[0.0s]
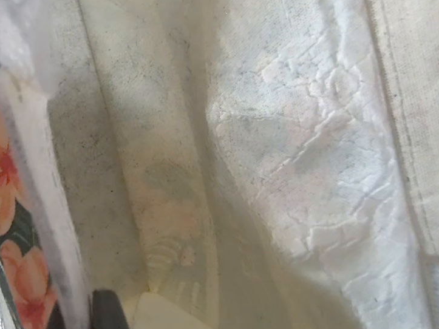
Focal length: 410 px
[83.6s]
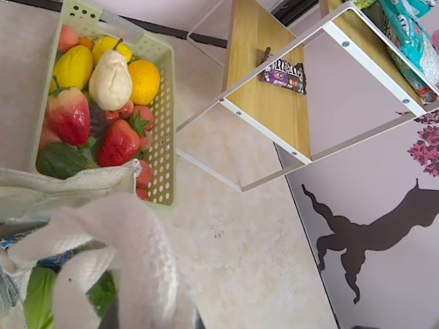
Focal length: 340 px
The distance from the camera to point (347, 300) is 864 mm.
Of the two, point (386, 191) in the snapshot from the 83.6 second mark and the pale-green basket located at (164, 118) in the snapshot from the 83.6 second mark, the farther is point (386, 191) in the snapshot from the 83.6 second mark.
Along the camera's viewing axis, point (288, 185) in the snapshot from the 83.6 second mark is 862 mm out.
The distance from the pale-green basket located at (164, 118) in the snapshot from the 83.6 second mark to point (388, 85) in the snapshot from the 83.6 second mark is 312 mm.
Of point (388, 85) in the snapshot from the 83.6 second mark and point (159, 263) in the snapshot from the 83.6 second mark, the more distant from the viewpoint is point (388, 85) in the snapshot from the 83.6 second mark.
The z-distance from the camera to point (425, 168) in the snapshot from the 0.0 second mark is 218 mm.
